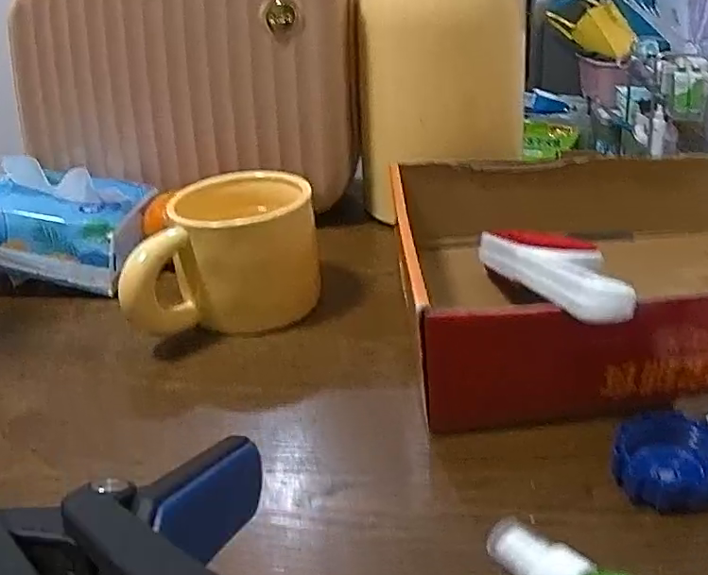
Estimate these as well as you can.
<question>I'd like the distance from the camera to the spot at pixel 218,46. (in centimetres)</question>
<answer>The camera is 53.2 cm from the spot at pixel 218,46.</answer>
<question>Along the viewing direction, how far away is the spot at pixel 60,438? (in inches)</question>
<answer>About 14.3 in from the camera.</answer>
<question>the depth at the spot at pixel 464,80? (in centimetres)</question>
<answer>Looks like 53.0 cm.</answer>
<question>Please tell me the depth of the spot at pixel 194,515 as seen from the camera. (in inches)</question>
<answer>4.6 in or so.</answer>
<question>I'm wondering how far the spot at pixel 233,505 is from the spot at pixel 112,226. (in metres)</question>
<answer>Roughly 0.402 m in a straight line.</answer>
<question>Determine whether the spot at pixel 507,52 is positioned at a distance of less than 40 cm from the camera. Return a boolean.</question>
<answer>false</answer>
